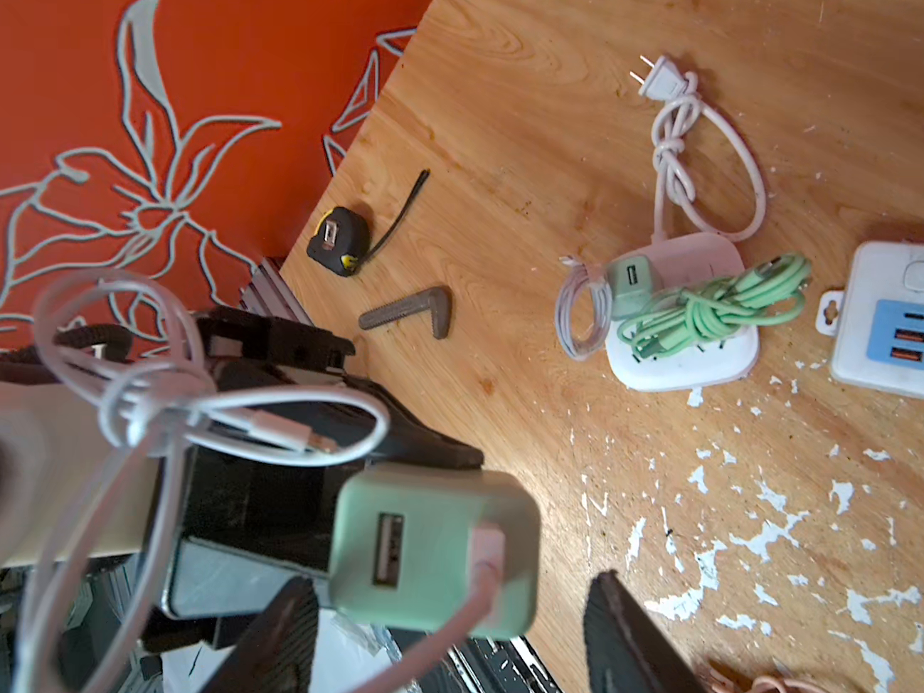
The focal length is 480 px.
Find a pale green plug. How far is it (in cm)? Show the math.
Pixel: (407, 512)
Opposite edges: (332, 542), (538, 558)
Size in the image = √((538 − 332)² + (558 − 542)²) = 207 px
Real size ≈ 4.0 cm
Distance from the camera = focal length × real size / size in the image = 480 × 4.0 / 207 = 9.3 cm
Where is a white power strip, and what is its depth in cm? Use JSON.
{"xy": [915, 287], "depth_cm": 26.8}
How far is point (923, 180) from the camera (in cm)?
29.6
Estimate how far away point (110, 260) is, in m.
0.57
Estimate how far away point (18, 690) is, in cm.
6.5
